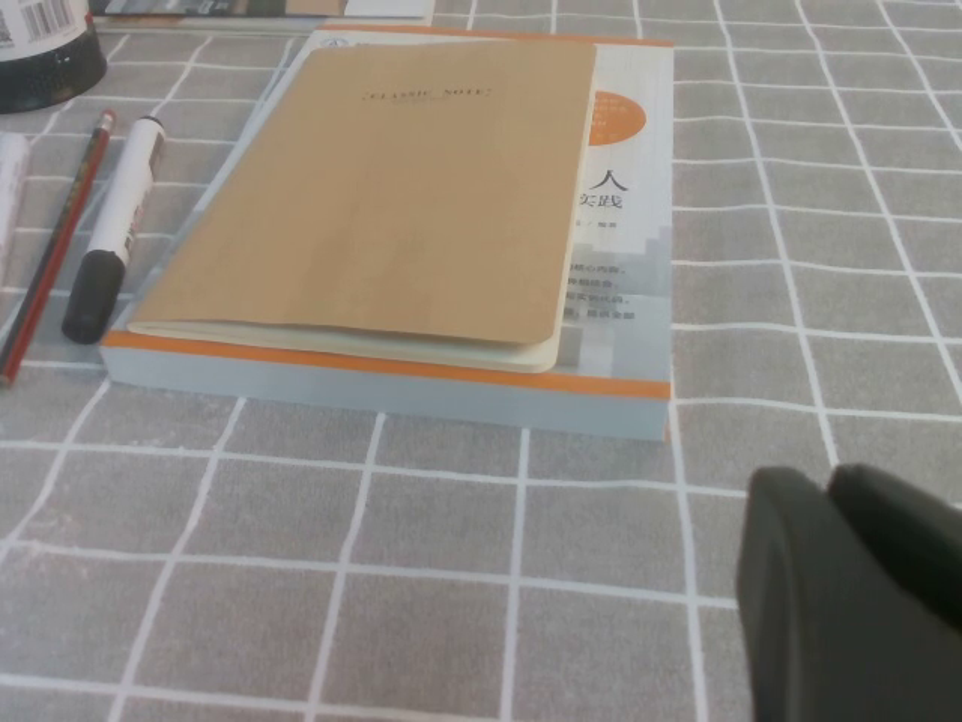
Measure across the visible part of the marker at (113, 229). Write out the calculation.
True size ≈ 1.5 cm
Edges: (95, 223), (133, 236)
Size in the image = √((133 - 95)² + (236 - 223)²) = 40 px
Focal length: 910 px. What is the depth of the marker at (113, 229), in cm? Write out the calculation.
Depth = focal length · true size / size in the image = 910 · 1.5 / 40 = 34.1 cm
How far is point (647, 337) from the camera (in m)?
0.299
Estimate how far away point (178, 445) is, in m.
0.288
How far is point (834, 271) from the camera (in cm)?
35.0
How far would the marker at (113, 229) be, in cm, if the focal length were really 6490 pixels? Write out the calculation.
Depth = focal length · true size / size in the image = 6490 · 1.5 / 40 = 243.4 cm
